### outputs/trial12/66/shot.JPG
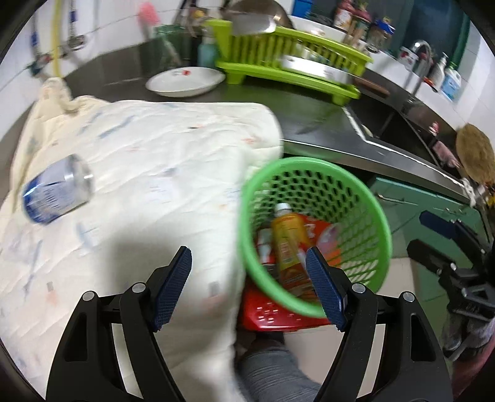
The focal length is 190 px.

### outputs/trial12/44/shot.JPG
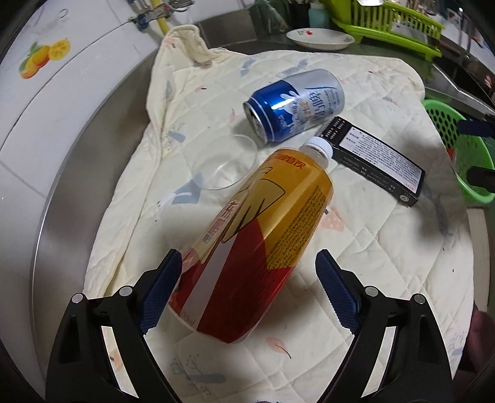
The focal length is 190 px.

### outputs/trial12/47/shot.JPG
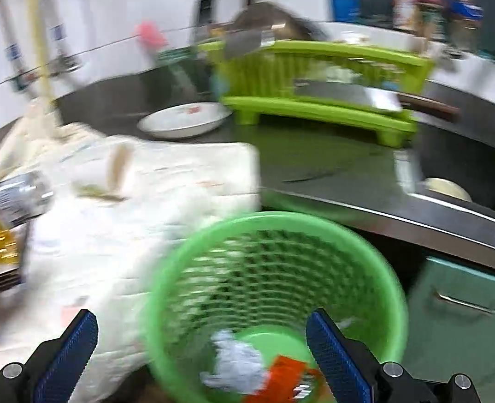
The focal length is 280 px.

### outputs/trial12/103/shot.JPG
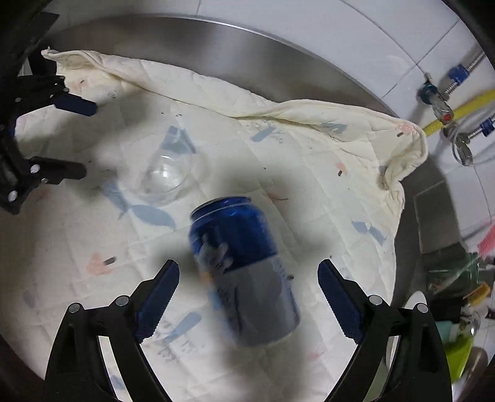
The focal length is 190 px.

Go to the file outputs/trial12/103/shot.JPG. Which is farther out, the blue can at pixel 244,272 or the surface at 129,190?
surface at 129,190
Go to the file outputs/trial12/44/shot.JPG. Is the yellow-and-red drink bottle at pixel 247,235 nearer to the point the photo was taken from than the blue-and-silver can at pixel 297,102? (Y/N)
Y
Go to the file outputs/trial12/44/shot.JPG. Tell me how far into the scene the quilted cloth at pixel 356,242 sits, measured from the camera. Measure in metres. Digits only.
0.152
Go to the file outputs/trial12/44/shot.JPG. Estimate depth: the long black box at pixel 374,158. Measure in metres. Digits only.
0.160
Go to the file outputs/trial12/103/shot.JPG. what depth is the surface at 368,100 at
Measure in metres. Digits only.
0.222
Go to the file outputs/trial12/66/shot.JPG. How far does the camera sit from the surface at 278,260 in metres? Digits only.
0.313
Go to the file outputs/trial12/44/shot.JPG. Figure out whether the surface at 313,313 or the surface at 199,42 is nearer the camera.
surface at 313,313
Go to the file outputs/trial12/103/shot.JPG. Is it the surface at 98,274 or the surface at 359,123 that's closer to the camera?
surface at 98,274
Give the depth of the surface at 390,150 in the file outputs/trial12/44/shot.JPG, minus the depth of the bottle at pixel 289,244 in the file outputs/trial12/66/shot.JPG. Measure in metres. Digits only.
-0.154
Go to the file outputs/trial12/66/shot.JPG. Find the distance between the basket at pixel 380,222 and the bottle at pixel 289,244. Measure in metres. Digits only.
0.174
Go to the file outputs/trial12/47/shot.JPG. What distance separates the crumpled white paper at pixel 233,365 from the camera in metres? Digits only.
0.389
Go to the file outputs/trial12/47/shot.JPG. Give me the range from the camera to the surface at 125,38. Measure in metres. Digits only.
0.631
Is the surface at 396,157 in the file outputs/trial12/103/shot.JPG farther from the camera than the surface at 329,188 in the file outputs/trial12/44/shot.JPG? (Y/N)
Y
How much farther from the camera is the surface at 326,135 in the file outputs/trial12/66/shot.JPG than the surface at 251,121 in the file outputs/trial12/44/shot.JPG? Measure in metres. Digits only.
0.139
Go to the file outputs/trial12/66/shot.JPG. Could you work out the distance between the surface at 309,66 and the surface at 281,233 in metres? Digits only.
0.380
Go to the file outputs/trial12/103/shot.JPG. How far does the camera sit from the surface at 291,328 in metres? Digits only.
0.110
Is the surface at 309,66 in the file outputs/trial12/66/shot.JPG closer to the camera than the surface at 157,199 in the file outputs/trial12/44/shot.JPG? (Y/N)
N
